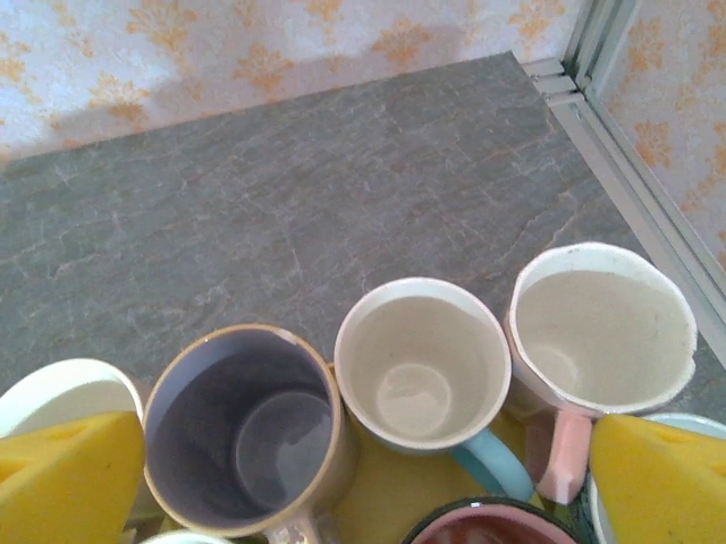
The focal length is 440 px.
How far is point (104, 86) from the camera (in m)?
0.420
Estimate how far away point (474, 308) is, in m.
0.220
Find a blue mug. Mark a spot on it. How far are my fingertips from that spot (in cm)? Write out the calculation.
Where the fingertips would meet: at (369, 435), depth: about 9.3 cm
Blue mug: at (422, 351), depth: about 28.9 cm
Ahead = object depth - fingertip depth = 28.9 - 9.3 = 19.6 cm
Right of the fingertips: about 3.5 cm
Down from the fingertips: about 1.9 cm
Straight-line distance = sqrt(ahead^2 + right^2 + down^2) = sqrt(19.6^2 + 3.5^2 + 1.9^2) = 20.0 cm
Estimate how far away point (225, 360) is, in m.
0.221
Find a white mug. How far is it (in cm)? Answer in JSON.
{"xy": [601, 328], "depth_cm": 24.3}
